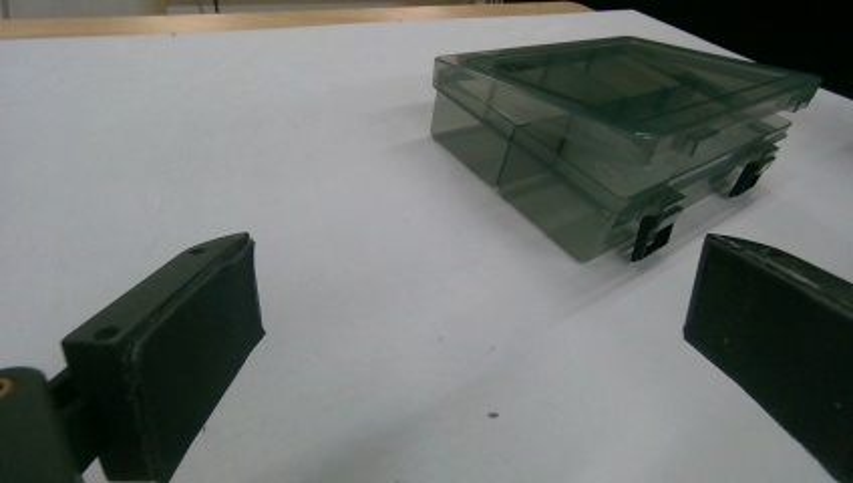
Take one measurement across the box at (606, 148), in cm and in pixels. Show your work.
Physical size ~ 20.1 cm
Edge pixels: (447, 148), (777, 148)
Apparent size = 777 - 447 = 330 px
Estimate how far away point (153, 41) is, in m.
0.309
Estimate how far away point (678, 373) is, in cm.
17.3
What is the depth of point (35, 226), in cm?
17.3
